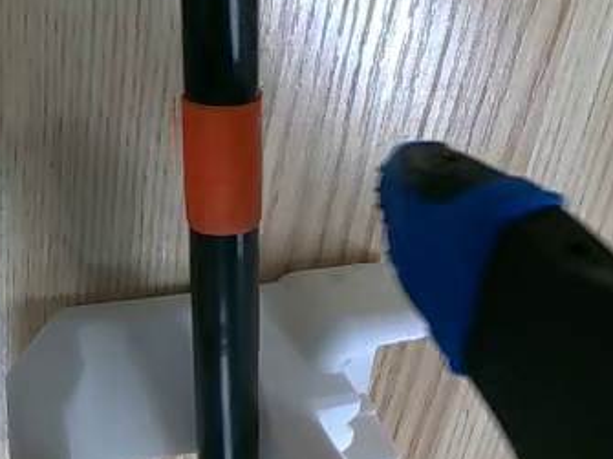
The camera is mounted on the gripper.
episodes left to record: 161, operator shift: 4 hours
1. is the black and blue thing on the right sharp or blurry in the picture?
it's blurry and out of focus.
2. Depth reading at the small white holder @ (143, 384)?
13.8cm
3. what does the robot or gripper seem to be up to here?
probably handling a black rod
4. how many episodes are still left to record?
161 episodes
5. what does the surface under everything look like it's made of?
wood or wood-look laminate
6. The spot at pixel (103, 6) is how far from the camera?
11.5cm
